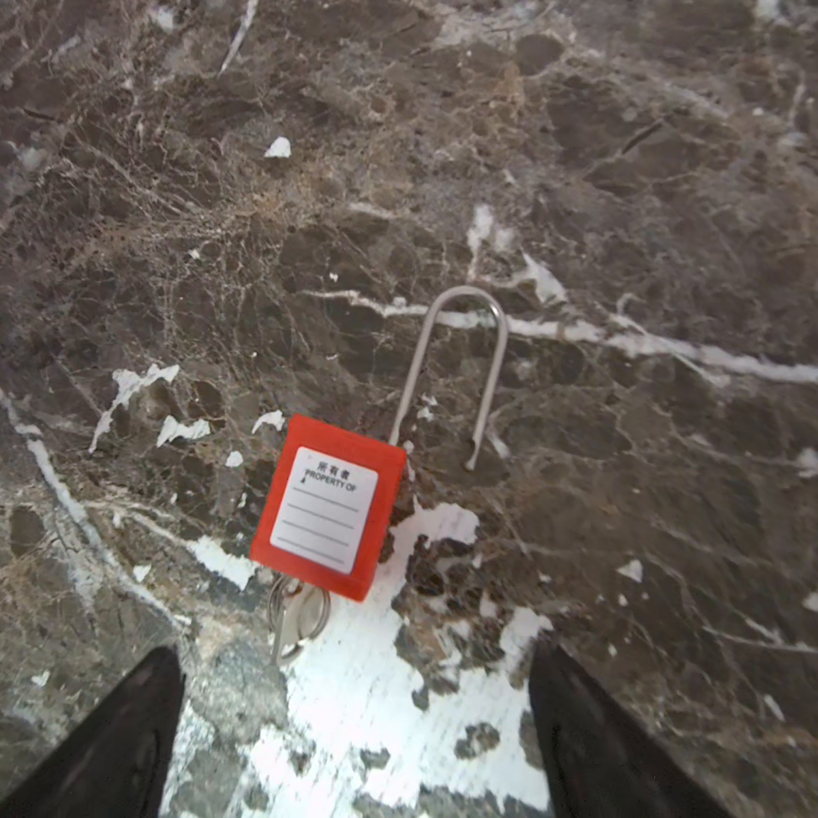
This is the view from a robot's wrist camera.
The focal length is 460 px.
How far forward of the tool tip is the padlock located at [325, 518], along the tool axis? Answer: About 51 millimetres.
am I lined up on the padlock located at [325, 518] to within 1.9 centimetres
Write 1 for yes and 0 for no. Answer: 1
